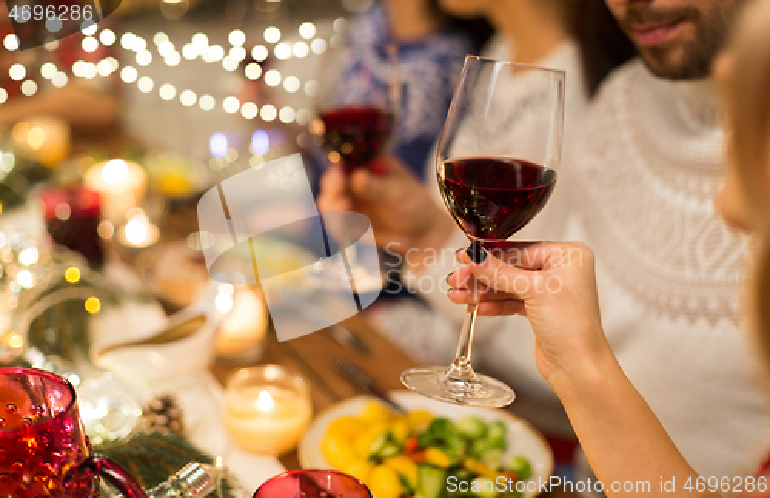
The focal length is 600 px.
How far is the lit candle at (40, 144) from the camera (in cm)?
170.0
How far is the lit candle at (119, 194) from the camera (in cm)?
145.1
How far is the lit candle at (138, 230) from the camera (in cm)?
132.3
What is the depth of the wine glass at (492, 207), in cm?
54.7
